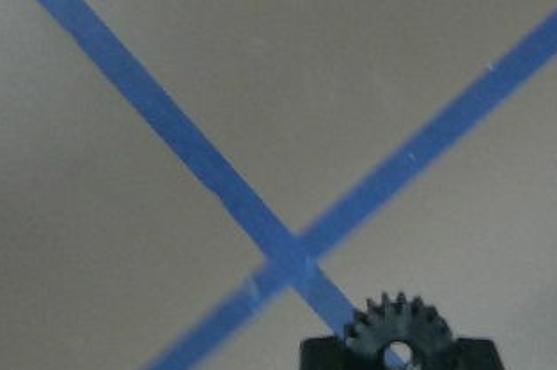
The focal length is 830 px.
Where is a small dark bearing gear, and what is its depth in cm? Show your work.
Position in the image: (398, 331)
Edges: (346, 357), (455, 357)
Span in pixels = 455 - 346 = 109 px
Actual span: about 2.0 cm
Distance from the camera = focal length * actual span / span in pixels = 830 * 2.0 / 109 = 15.2 cm
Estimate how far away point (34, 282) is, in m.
0.246
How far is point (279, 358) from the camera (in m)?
0.250
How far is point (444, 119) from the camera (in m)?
0.242
